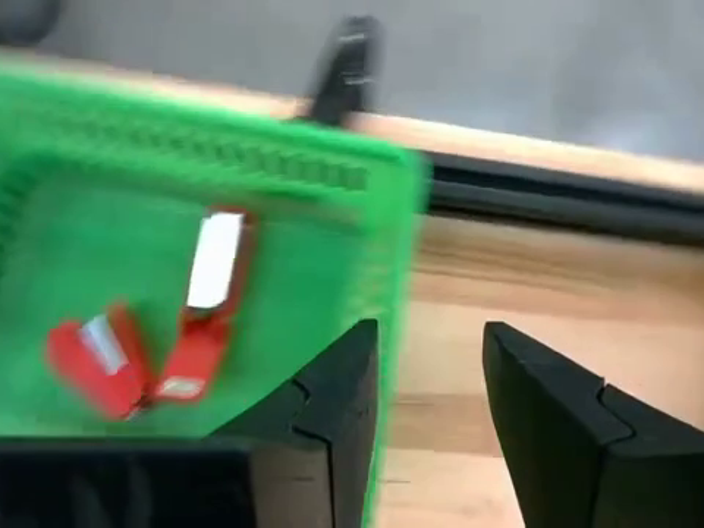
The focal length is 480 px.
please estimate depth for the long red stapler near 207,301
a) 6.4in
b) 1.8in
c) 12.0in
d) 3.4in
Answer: a
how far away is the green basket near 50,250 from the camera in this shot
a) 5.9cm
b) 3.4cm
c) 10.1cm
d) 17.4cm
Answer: d
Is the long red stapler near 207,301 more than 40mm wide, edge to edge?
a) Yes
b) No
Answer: b
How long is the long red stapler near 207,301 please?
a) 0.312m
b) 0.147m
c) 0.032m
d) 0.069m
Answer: d
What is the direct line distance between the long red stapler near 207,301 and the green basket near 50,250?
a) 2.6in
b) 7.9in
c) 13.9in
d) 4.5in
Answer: a
